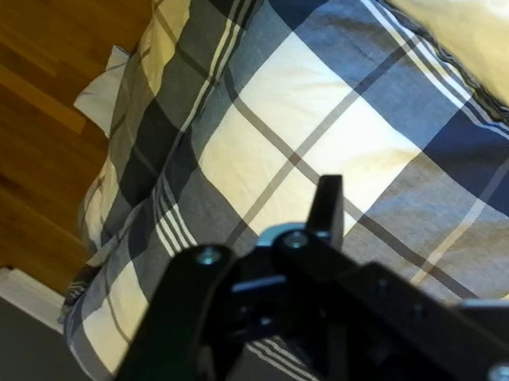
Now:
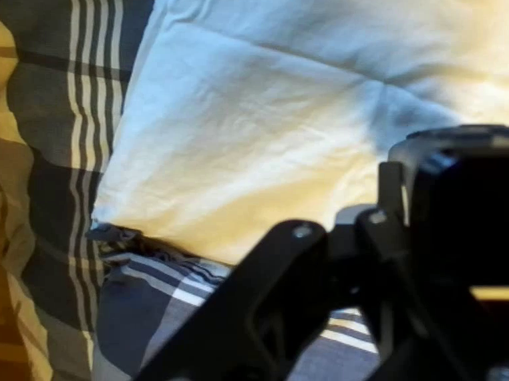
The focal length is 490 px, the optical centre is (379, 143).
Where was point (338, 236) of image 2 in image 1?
on the gripper
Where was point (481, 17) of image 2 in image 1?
out of view
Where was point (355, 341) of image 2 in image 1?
[445, 88]
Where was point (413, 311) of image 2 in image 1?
on the gripper
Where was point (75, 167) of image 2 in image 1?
out of view
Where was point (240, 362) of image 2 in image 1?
on the gripper
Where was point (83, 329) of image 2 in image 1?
[228, 17]
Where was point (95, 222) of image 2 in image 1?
out of view
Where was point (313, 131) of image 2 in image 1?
out of view
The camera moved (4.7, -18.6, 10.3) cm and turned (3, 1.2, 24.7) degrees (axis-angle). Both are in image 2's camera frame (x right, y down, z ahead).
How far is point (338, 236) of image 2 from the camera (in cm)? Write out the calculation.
Same point in image 1: it moves with the camera, so can't triangulate
Estimated depth ~ 12.5 cm
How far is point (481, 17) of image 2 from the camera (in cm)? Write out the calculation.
Same point in image 1: out of view, so can't triangulate
Estimated depth ~ 26.2 cm
